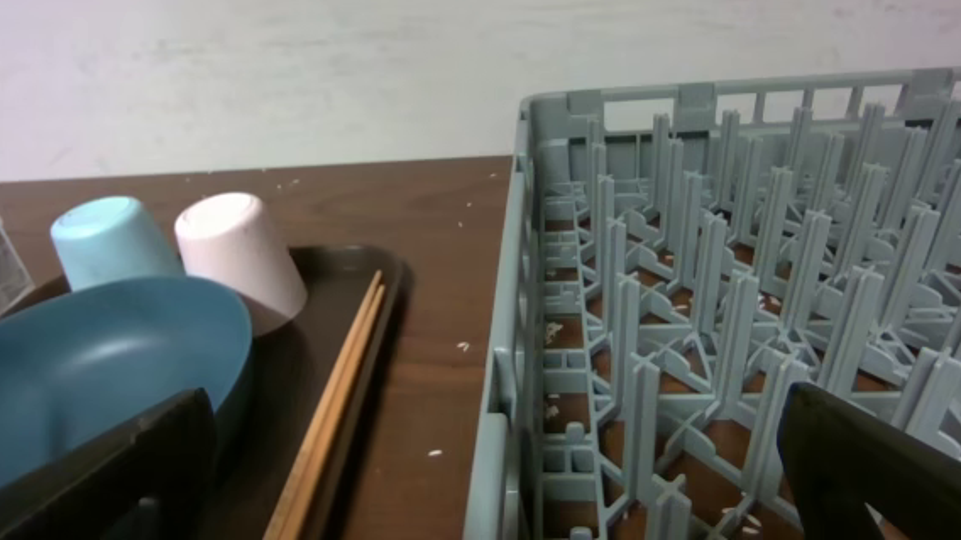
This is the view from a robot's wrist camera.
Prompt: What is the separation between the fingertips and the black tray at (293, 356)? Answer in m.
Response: It measures 0.298m.

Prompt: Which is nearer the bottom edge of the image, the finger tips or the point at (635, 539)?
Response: The point at (635, 539) is closer to the bottom edge than the finger tips.

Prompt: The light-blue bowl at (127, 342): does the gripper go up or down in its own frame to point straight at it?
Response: It's down in the gripper's frame.

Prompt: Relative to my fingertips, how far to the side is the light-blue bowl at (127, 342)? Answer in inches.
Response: 9.8in left, more or less.

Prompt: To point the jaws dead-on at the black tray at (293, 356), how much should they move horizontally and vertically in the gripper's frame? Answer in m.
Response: Shift 0.137m left and 0.150m down.

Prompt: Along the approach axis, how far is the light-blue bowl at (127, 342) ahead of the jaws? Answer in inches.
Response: Something like 8.8in.

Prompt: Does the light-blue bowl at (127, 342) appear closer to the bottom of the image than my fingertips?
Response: No.

